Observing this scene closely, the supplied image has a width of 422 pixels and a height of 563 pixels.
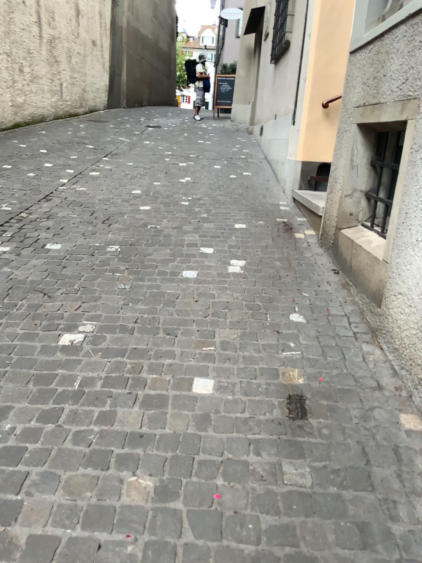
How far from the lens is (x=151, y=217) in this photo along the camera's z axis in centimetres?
420

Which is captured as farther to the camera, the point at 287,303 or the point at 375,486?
the point at 287,303

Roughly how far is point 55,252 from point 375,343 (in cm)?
226

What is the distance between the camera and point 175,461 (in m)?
1.58

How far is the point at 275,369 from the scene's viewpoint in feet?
6.92

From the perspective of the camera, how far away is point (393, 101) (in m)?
2.38

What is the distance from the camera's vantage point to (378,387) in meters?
2.01

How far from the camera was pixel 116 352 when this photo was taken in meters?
2.20

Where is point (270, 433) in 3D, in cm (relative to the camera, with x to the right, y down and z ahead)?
(22, 59, 173)

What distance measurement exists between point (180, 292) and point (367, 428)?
1.39m

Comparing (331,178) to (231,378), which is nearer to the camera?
(231,378)

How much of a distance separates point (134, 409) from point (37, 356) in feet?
2.00

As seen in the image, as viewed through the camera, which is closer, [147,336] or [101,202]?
[147,336]

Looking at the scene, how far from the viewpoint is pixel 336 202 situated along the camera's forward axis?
3.43 metres

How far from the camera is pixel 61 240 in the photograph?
3.62 m

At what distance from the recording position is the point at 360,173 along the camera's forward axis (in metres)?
3.03

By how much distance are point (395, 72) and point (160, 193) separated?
299 cm

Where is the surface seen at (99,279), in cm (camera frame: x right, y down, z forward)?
(-71, 3, 294)

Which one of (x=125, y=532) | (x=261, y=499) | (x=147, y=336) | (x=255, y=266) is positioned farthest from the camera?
(x=255, y=266)

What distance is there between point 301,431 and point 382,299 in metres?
0.91

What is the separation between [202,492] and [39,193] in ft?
13.7

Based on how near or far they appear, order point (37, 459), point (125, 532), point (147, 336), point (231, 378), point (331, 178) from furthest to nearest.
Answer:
point (331, 178)
point (147, 336)
point (231, 378)
point (37, 459)
point (125, 532)

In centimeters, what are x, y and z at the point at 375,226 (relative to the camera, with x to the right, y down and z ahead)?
(98, -29, 274)
